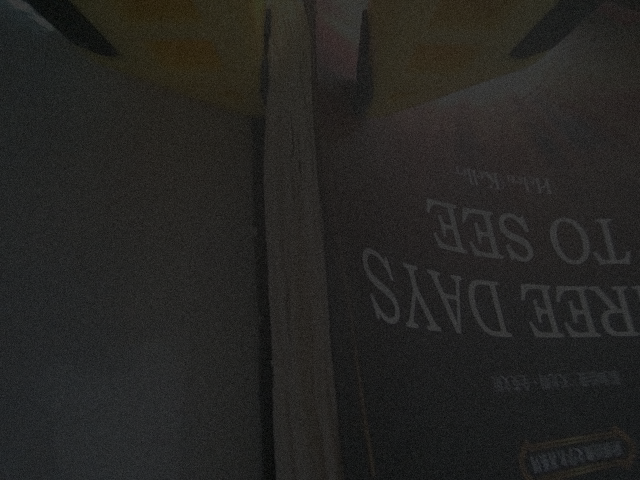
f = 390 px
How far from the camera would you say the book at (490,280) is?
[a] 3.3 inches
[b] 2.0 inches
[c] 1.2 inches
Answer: a
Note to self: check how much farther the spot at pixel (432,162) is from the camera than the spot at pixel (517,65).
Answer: 1.0 inches
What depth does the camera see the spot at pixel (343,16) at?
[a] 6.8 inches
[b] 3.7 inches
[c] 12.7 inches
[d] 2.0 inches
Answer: b
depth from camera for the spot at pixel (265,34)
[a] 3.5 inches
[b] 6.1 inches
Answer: a
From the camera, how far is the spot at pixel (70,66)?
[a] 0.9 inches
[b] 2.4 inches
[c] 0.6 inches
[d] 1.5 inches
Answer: b
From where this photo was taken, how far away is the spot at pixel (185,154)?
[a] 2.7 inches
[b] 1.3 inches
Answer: a
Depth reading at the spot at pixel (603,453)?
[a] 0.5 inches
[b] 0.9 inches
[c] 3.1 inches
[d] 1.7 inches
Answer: c
